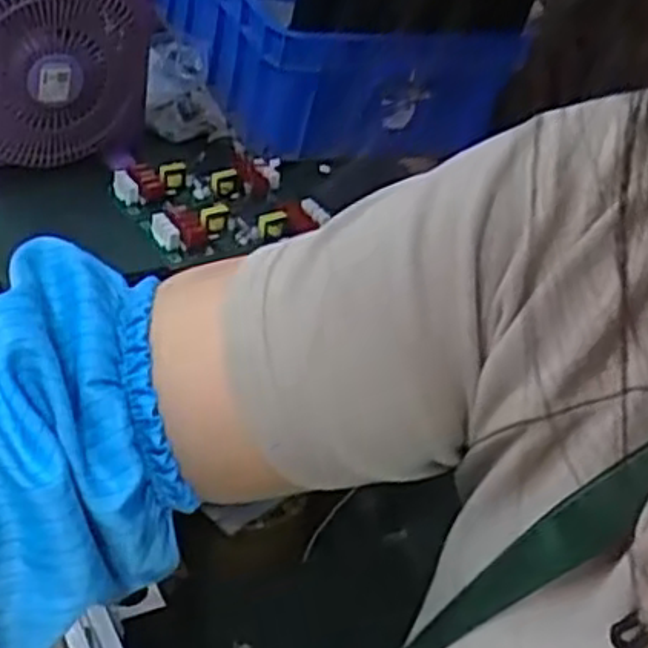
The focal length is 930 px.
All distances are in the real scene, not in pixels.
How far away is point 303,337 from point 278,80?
1.05 m

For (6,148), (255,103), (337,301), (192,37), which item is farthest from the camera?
(192,37)

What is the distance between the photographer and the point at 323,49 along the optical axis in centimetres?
120.8

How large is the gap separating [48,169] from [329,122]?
1.263 feet

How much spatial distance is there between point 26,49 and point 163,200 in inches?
9.88

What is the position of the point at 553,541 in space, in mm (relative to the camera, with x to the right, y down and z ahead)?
(55, 53, 231)

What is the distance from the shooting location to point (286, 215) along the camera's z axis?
3.911 feet

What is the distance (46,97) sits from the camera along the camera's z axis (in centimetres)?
109.5

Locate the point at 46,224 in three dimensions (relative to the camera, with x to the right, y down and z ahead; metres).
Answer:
(-0.344, -0.123, 1.135)

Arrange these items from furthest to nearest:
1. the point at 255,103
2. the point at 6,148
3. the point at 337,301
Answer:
1. the point at 255,103
2. the point at 6,148
3. the point at 337,301

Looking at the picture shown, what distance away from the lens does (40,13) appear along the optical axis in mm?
1024

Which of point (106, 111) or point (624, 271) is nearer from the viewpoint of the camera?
point (624, 271)

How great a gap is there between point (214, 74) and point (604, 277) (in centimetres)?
126.9

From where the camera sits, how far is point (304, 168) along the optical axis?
4.303 feet

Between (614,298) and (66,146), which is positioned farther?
(66,146)

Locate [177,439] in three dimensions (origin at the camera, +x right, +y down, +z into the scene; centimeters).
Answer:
(-4.4, 3.5, 27.5)

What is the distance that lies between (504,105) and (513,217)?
1257mm

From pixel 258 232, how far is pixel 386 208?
2.948ft

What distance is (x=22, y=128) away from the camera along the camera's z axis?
3.617ft

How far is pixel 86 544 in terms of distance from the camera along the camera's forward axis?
0.25m

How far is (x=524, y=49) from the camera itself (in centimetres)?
140.5

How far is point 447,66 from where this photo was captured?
1342 millimetres

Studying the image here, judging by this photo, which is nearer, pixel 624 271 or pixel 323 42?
pixel 624 271
